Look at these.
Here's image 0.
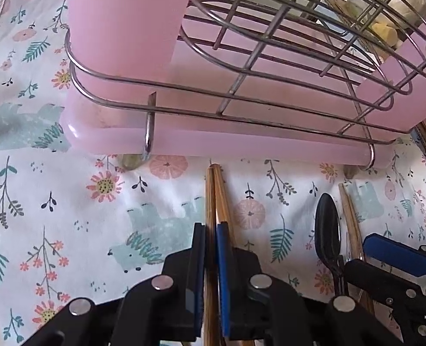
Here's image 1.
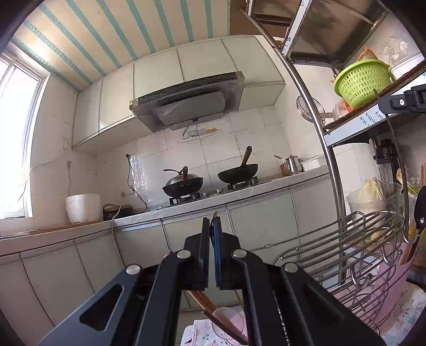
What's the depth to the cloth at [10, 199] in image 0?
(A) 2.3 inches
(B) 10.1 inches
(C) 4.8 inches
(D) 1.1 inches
(C) 4.8 inches
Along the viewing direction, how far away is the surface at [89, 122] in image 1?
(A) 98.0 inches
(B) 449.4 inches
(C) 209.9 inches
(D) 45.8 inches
(D) 45.8 inches
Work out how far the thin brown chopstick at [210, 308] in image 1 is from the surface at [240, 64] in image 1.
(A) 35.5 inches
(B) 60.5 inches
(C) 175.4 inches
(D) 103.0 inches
(B) 60.5 inches
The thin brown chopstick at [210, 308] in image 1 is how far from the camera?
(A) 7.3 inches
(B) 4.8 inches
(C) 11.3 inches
(B) 4.8 inches
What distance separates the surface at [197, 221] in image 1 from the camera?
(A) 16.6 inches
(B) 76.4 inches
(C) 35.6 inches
(C) 35.6 inches
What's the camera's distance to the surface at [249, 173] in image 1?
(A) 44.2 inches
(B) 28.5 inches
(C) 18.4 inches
(A) 44.2 inches
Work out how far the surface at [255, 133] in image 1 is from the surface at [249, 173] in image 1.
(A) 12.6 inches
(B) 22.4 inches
(B) 22.4 inches
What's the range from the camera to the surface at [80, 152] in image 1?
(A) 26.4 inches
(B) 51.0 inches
(B) 51.0 inches
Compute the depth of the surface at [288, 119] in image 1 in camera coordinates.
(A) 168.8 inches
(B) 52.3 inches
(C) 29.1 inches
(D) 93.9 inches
(B) 52.3 inches
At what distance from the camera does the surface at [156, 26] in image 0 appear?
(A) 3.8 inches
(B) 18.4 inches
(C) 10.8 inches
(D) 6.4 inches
(A) 3.8 inches
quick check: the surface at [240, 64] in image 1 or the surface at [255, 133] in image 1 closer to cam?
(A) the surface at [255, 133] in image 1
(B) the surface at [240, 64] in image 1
(B) the surface at [240, 64] in image 1
